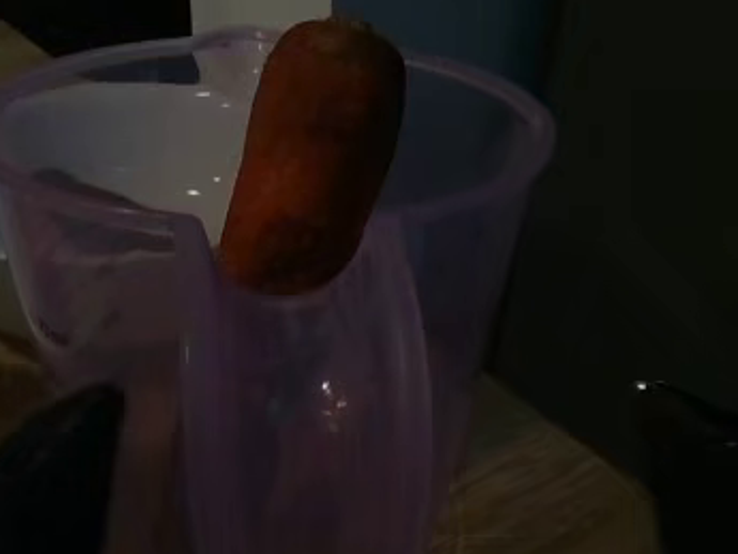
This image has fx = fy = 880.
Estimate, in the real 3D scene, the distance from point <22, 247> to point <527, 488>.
17.0 centimeters
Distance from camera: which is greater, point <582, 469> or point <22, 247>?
point <582, 469>
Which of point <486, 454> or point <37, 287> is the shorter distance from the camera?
point <37, 287>
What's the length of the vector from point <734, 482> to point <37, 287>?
13.3 centimeters
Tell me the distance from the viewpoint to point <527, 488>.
26.9 centimeters
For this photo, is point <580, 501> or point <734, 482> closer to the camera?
point <734, 482>
